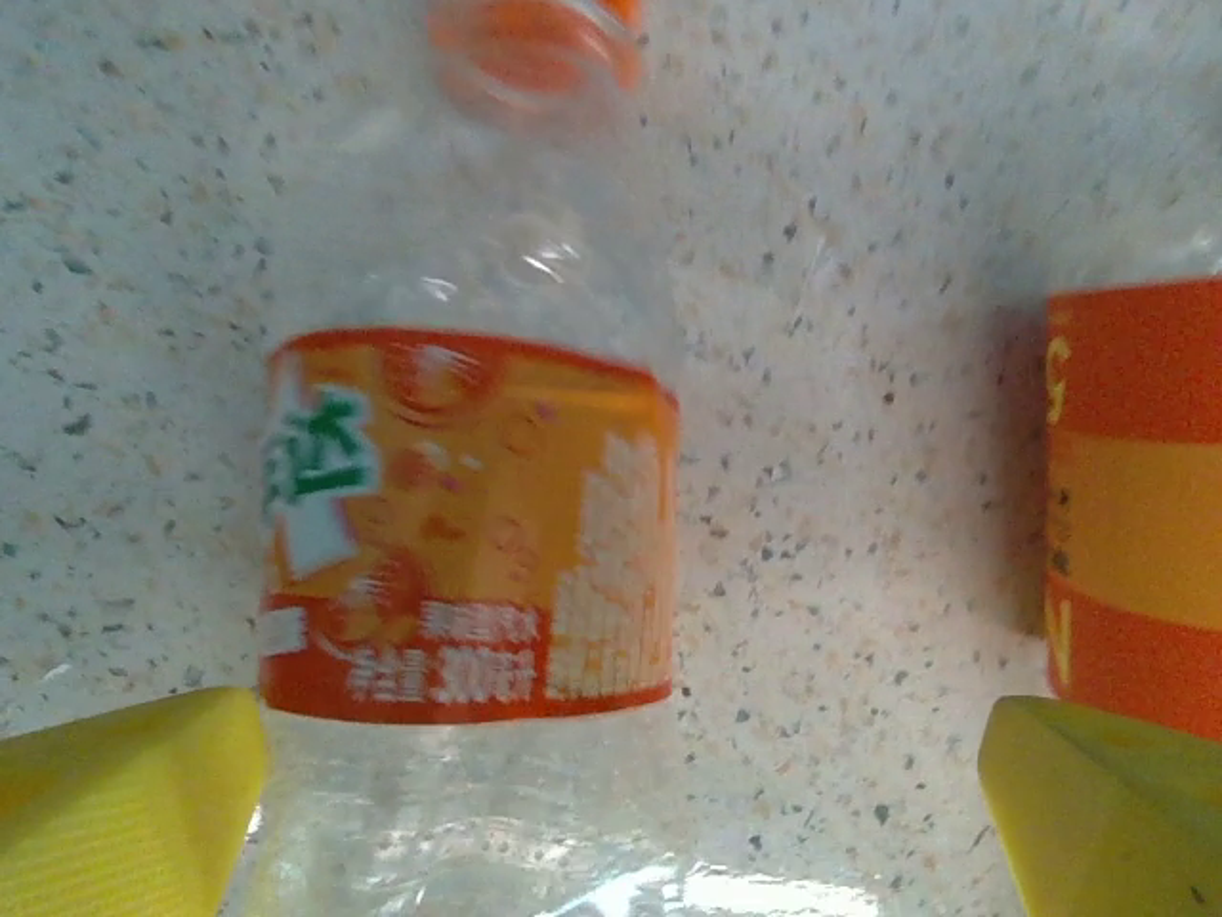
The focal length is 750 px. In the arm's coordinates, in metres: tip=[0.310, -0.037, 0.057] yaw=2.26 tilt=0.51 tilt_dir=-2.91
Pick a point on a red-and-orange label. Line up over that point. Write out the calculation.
Red-and-orange label: at (1135, 354)
Spot straight below the gripper: (563, 639)
Error right in the picture ~ 0.081 m
Error up in the picture ~ 0.050 m
Picture right, in the arm's axes = (cos(yaw), sin(yaw)) = (cos(2.26), sin(2.26)) = (-0.636, 0.772)
Picture up, in the arm's axes = (-sin(yaw), cos(yaw)) = (-0.772, -0.636)
Move = error right * picture right + error up * picture up = 0.081 * (-0.636, 0.772) + 0.050 * (-0.772, -0.636) = (-0.090, 0.031) m
New position = tip + move = (0.310, -0.037) + (-0.090, 0.031) = (0.220, -0.006) m
Distance to move = sqrt((-0.090)**2 + 0.031**2) = 0.095 m
Lined up before the move (within 0.02 m)? 0.095 >= 0.02, so no
